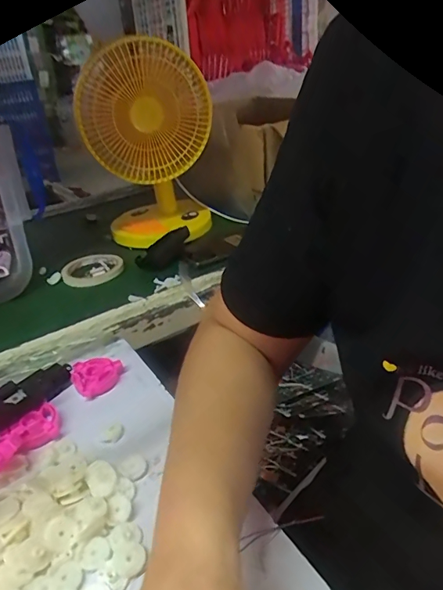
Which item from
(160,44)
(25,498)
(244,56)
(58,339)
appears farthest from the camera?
(244,56)

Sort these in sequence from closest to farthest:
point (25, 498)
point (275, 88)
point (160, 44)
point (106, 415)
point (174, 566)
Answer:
point (174, 566) < point (25, 498) < point (106, 415) < point (160, 44) < point (275, 88)

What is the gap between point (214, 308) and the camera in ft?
1.237

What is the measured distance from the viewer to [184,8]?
5.989 ft

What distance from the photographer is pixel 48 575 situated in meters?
0.312

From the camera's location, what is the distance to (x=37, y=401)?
0.466 metres

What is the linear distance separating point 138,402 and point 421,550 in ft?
0.956

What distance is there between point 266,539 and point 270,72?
5.040 ft

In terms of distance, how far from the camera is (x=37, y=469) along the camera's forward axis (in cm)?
39.7

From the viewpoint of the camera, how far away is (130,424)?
1.450ft

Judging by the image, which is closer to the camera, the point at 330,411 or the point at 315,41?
the point at 330,411

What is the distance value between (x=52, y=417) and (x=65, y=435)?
0.078 feet

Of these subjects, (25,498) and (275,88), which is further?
(275,88)

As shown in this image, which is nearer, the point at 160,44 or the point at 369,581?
the point at 369,581

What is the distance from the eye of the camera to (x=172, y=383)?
32.89 inches

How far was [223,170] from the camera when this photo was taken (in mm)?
842

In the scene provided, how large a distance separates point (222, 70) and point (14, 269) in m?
1.747

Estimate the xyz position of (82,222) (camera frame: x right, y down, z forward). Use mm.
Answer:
(-278, -145, 883)

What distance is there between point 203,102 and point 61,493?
0.624m

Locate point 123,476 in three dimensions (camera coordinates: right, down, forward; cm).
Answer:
(-8.4, 15.5, 37.7)

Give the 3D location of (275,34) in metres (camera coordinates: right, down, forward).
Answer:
(0.292, -1.417, 2.405)

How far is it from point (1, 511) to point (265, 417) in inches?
8.68

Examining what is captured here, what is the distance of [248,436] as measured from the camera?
0.301 metres
